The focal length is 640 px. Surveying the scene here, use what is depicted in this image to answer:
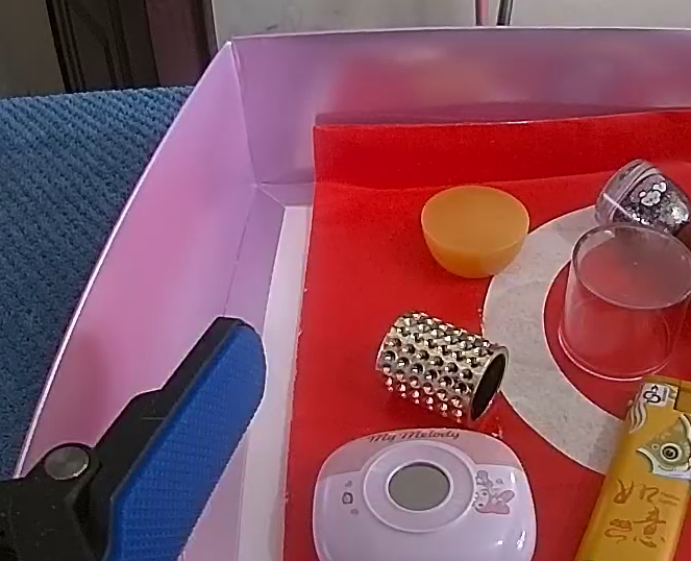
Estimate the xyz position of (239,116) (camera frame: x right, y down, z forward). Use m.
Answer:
(-0.044, -0.063, 0.248)

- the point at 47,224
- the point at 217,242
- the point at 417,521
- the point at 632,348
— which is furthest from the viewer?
the point at 47,224

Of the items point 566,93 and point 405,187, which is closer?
point 566,93

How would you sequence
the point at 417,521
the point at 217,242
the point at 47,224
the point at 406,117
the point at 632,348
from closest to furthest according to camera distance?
the point at 417,521 < the point at 632,348 < the point at 217,242 < the point at 406,117 < the point at 47,224

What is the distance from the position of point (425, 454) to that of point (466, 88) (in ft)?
0.489

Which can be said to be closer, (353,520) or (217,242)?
(353,520)

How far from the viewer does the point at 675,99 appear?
23.4 centimetres

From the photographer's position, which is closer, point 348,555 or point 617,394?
point 348,555

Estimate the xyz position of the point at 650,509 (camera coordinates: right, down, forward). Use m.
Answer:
(0.070, 0.060, 0.139)

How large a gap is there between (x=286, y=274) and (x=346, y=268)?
2.3 cm

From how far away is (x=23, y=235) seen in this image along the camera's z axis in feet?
0.872

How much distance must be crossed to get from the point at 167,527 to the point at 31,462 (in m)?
0.037

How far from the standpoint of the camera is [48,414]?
0.370 ft

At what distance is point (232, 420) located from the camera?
0.362 feet

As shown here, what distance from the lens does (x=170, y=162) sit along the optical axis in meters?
0.182

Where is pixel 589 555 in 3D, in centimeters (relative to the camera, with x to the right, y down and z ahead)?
(5.2, 6.7, 13.5)

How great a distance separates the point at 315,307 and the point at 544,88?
0.122 m

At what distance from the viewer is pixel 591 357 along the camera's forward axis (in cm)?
18.6

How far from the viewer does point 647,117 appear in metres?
0.238

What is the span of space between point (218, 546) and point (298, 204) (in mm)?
146

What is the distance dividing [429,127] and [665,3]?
1.082m

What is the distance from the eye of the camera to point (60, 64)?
1.223 metres

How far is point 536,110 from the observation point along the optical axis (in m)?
0.242
